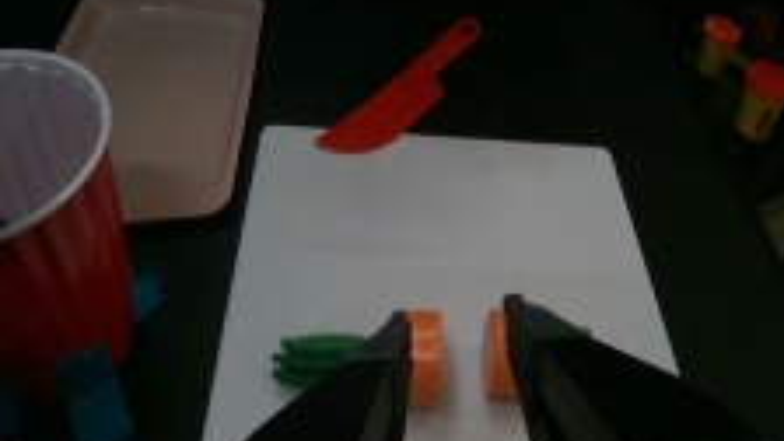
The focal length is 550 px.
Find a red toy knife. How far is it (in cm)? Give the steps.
Location: (414, 89)
Endpoints: (394, 79), (421, 111)
Apparent size = sqrt((421 - 394)**2 + (111 - 79)**2) = 42 px
Actual size ~ 3.0 cm
Distance = focal length * actual size / apparent size = 550 * 3.0 / 42 = 39.3 cm
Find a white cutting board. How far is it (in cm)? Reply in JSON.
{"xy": [330, 243], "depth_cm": 32.0}
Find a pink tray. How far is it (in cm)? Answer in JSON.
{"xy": [176, 64], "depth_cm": 38.2}
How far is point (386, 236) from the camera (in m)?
0.328
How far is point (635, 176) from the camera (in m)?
0.385
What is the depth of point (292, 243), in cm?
31.7
